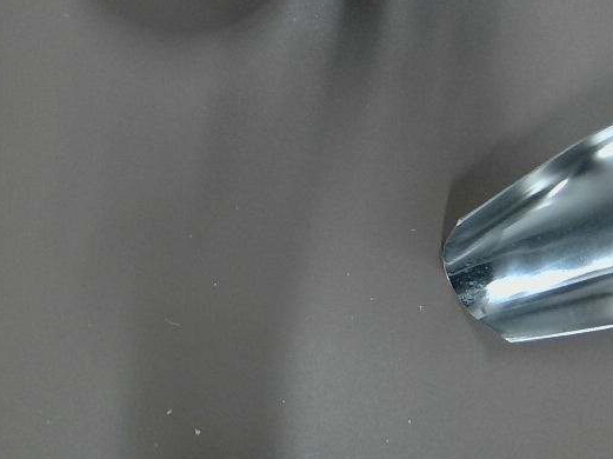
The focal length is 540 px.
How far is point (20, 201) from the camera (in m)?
0.313
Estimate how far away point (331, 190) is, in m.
0.304
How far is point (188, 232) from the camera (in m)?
0.308
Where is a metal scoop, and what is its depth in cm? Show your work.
Location: (559, 257)
Edges: (548, 160), (574, 333)
Span in the image = √((574 − 548)² + (333 − 160)²) = 175 px
True span ≈ 9.3 cm
Distance = focal length × true span ÷ span in the image = 540 × 9.3 ÷ 175 = 28.7 cm
